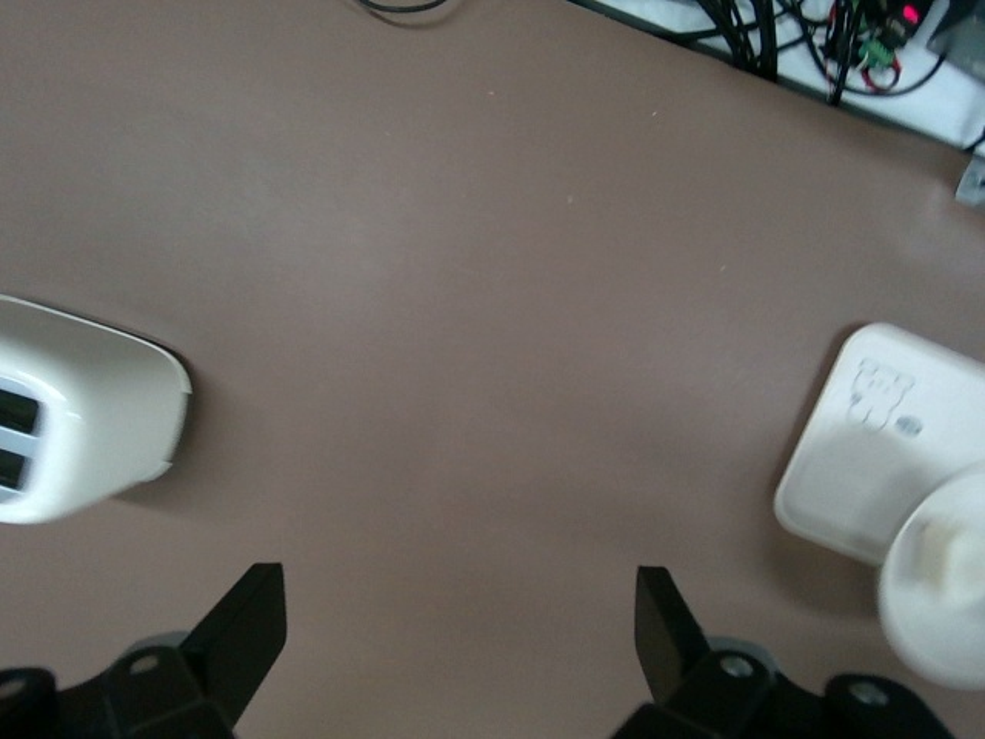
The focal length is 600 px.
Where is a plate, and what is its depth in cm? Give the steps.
Pixel: (947, 607)
Opposite edges: (931, 494), (931, 679)
Apparent size = 679 − 494 = 185 px
Physical size ≈ 19.6 cm
Depth = focal length × physical size ÷ apparent size = 600 × 19.6 ÷ 185 = 63.6 cm
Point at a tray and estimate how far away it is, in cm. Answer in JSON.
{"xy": [862, 462], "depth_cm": 59.2}
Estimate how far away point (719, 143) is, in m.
0.564
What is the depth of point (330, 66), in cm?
54.7
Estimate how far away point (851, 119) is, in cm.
56.6
